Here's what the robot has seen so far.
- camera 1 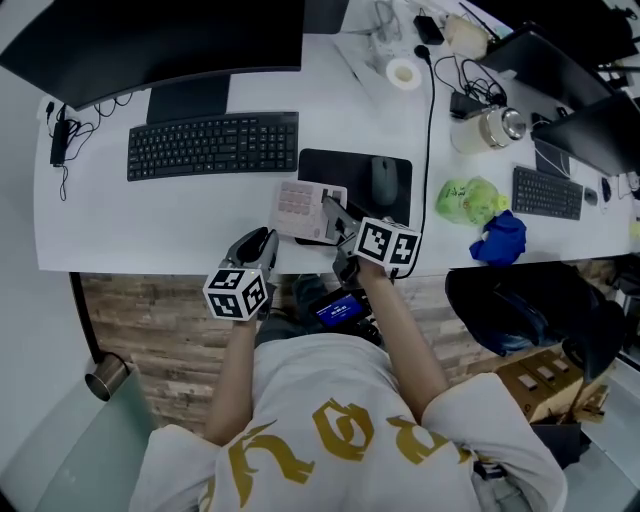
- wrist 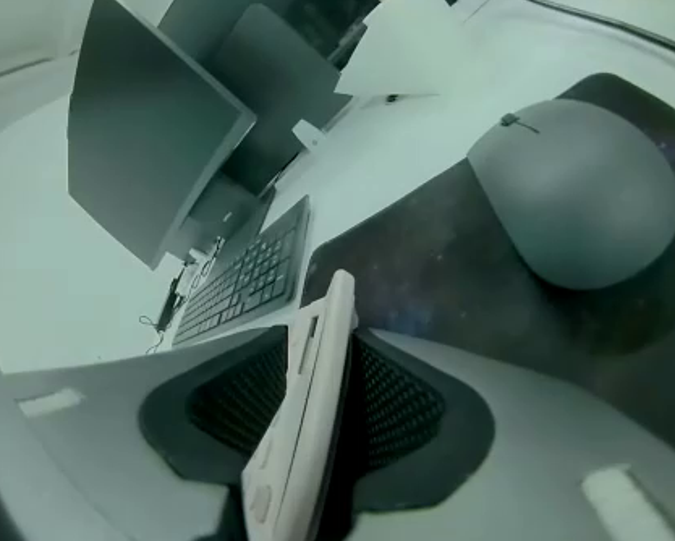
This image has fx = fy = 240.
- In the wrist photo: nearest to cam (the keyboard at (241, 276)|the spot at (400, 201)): The spot at (400, 201).
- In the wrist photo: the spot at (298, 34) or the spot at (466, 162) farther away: The spot at (298, 34).
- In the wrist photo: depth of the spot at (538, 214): 0.063 m.
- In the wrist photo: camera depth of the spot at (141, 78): 0.199 m.
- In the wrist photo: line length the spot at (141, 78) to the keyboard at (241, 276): 0.300 m.
